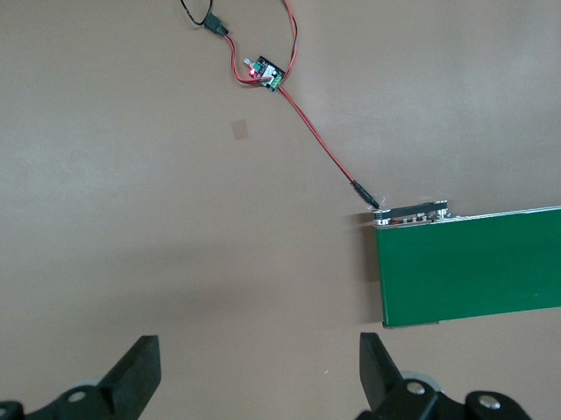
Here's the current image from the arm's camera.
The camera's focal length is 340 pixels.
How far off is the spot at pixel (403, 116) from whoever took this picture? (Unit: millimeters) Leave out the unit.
542
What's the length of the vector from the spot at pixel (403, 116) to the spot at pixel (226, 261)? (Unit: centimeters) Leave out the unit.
37.3
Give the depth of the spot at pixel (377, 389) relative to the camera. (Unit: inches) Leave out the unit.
4.7
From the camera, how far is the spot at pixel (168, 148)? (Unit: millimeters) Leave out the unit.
552
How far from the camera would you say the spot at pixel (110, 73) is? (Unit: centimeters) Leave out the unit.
54.1
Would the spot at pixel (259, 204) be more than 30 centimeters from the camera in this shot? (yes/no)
yes
